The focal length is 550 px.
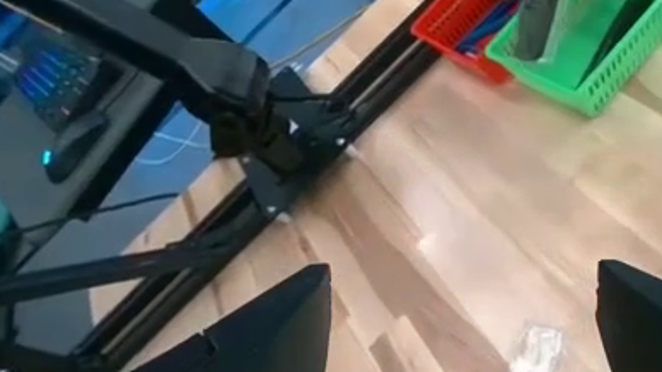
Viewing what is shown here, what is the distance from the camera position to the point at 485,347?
1.353 ft

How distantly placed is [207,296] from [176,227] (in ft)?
0.485

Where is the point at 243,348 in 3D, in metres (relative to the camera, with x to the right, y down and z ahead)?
(-0.011, 0.021, 0.072)

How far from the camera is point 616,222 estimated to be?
0.391 meters

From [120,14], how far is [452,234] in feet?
1.150

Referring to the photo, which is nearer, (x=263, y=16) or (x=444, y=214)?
(x=444, y=214)

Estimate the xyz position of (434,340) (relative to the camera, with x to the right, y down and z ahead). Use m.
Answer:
(0.085, 0.126, 0.444)

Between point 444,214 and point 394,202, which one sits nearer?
point 444,214

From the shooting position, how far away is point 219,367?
6.7cm

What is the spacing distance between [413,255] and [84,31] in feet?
1.121

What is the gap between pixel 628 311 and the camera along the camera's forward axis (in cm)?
8.5

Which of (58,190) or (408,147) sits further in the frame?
(58,190)

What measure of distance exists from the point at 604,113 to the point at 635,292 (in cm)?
41.4

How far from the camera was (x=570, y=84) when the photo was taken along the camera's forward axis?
18.66 inches

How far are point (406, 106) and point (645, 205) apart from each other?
29.0 centimetres

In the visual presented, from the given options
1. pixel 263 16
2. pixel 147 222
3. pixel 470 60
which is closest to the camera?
pixel 470 60

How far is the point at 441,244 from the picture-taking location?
0.486m

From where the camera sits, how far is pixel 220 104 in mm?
538

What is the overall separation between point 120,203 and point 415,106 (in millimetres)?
514

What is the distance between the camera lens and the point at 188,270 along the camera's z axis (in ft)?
2.200

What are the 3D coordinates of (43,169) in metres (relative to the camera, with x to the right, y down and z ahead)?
(-0.463, -0.027, 0.983)

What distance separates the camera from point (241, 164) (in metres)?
0.715

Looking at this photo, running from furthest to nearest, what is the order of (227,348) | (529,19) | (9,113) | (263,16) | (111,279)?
(263,16) → (9,113) → (111,279) → (529,19) → (227,348)
